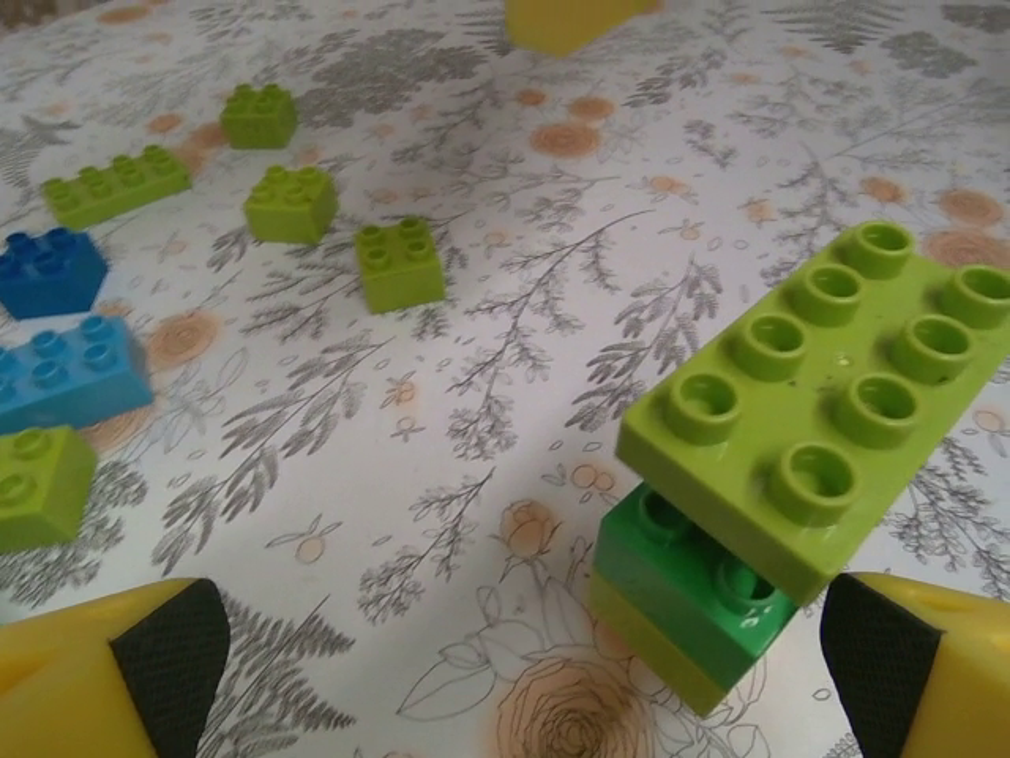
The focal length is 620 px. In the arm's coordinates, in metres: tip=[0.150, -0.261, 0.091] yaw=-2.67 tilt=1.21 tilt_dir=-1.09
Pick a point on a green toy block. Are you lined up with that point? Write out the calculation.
Green toy block: pixel (799, 474)
Spot straight below the gripper: (530, 736)
Offset right in the image ≈ 0.034 m
Offset up in the image ≈ 0.004 m
Image right, in the arm's axes = (cos(yaw), sin(yaw)) = (cos(-2.67), sin(-2.67)) = (-0.891, -0.454)
Image up, in the arm's axes = (-sin(yaw), cos(yaw)) = (0.454, -0.891)
Move = offset right · image right + offset up · image up = 0.034 · (-0.891, -0.454) + 0.004 · (0.454, -0.891) = (-0.028, -0.019) m
New position = tip + move = (0.150, -0.261) + (-0.028, -0.019) = (0.122, -0.280) m
Length of the move = √((-0.028)² + (-0.019)²) = 0.034 m
Lined up (within 0.02 m)? 0.034 ≥ 0.02, so no
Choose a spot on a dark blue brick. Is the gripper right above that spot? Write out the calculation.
Dark blue brick: pixel (48, 272)
Spot straight below the gripper: (530, 736)
Offset right in the image ≈ -0.195 m
Offset up in the image ≈ 0.166 m
Image right, in the arm's axes = (cos(yaw), sin(yaw)) = (cos(-2.67), sin(-2.67)) = (-0.891, -0.454)
Image up, in the arm's axes = (-sin(yaw), cos(yaw)) = (0.454, -0.891)
Move = offset right · image right + offset up · image up = -0.195 · (-0.891, -0.454) + 0.166 · (0.454, -0.891) = (0.249, -0.059) m
New position = tip + move = (0.150, -0.261) + (0.249, -0.059) = (0.399, -0.320) m
Length of the move = √(0.249² + (-0.059)²) = 0.256 m
Lined up (within 0.02 m)? 0.256 ≥ 0.02, so no
